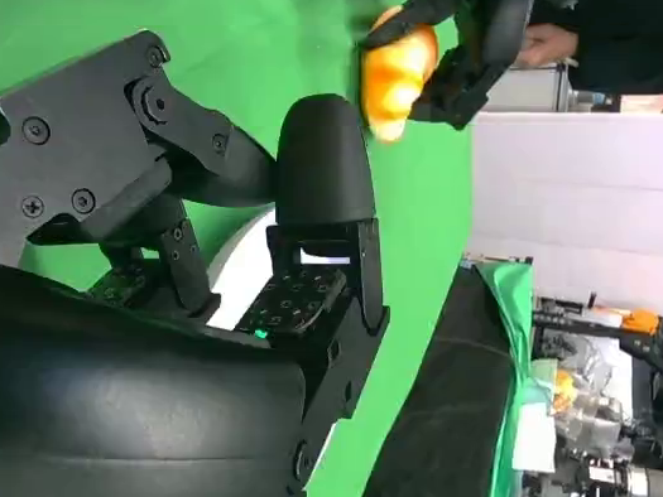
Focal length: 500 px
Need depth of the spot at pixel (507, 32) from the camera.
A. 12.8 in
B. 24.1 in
A
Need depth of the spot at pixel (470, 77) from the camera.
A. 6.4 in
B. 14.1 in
B
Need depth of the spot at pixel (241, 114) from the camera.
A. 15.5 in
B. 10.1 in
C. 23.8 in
B
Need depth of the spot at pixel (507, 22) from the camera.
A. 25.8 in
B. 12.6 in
B
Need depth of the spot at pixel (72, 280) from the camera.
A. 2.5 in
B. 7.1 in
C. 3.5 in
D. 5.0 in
B
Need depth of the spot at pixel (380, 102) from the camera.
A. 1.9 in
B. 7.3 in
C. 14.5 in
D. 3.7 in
C
